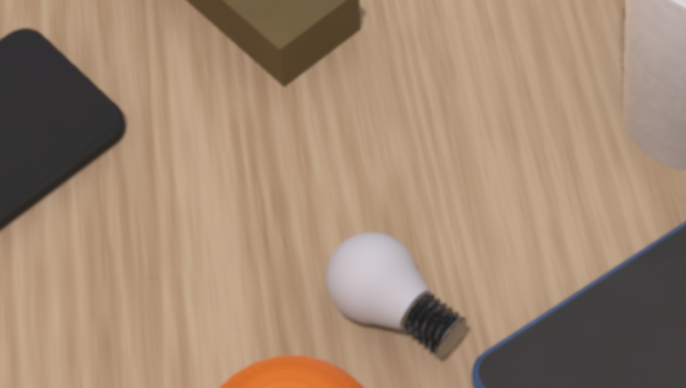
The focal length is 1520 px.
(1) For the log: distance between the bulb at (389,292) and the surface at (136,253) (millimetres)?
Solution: The distance is about 103mm.
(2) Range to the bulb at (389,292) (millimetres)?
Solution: Approximately 523mm.
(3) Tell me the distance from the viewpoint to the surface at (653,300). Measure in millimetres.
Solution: Somewhere near 538mm.
